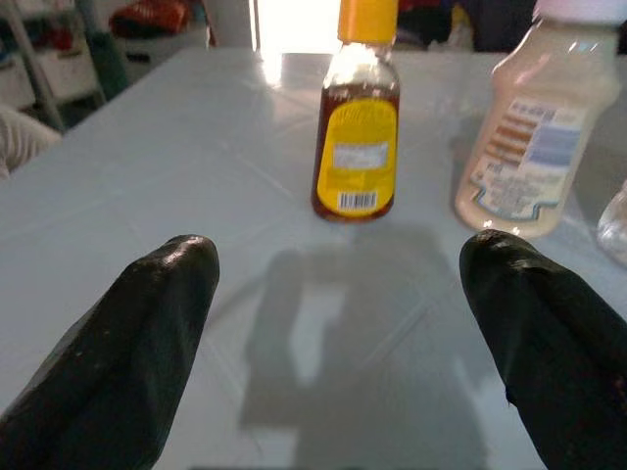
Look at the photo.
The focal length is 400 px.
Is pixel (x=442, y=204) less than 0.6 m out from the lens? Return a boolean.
true
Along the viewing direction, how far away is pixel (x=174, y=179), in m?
0.322 m
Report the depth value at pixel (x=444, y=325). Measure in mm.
200 mm
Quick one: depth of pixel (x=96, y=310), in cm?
6.8 cm
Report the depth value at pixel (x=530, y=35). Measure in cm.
20.3 cm
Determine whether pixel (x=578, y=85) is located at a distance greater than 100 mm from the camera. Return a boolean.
true
